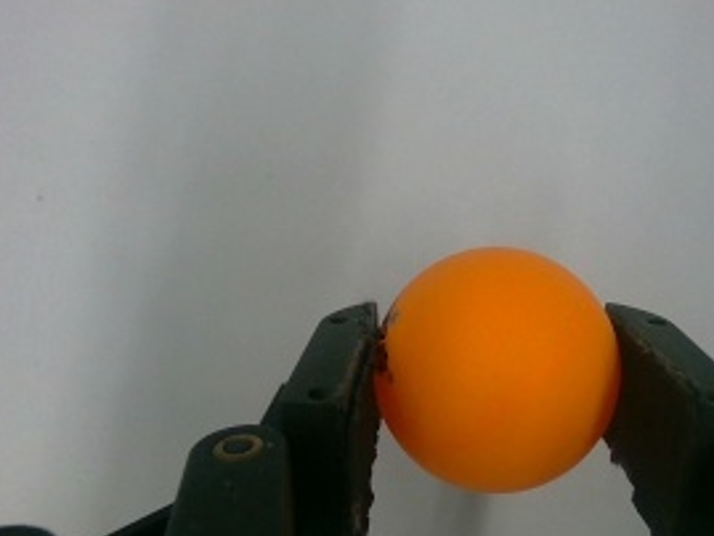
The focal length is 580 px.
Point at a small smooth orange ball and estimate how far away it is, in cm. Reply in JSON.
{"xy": [497, 372], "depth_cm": 7.1}
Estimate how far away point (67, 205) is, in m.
0.163
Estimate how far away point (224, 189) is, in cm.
16.1
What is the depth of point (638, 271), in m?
0.155
